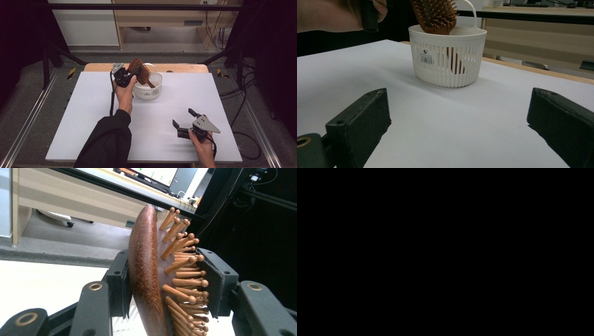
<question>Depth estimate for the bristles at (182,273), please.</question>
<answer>About 9.4 cm</answer>
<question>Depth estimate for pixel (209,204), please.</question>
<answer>About 125.1 cm</answer>
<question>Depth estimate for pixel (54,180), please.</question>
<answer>About 100.6 cm</answer>
